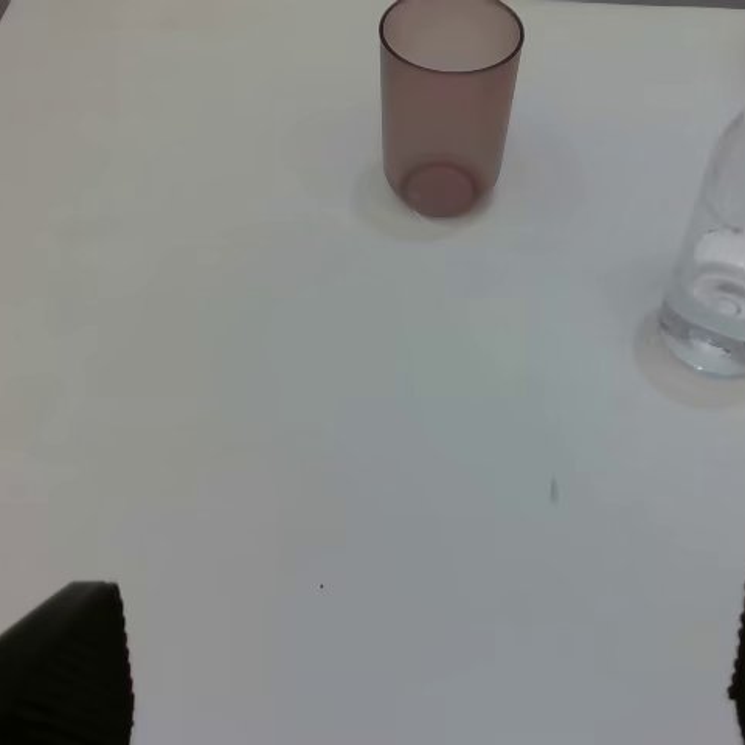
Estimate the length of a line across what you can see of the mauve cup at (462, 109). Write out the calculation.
Actual span ~ 6.6 cm
Opposite edges: (382, 109), (511, 109)
Span in the image = 511 - 382 = 129 px
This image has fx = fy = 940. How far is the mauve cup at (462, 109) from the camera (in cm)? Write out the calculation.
Distance = focal length * actual span / span in the image = 940 * 6.6 / 129 = 48.1 cm
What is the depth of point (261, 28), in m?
0.632
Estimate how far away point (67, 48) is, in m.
0.610
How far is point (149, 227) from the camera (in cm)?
51.2
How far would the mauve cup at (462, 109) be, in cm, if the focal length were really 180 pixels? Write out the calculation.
Distance = focal length * actual span / span in the image = 180 * 6.6 / 129 = 9.2 cm
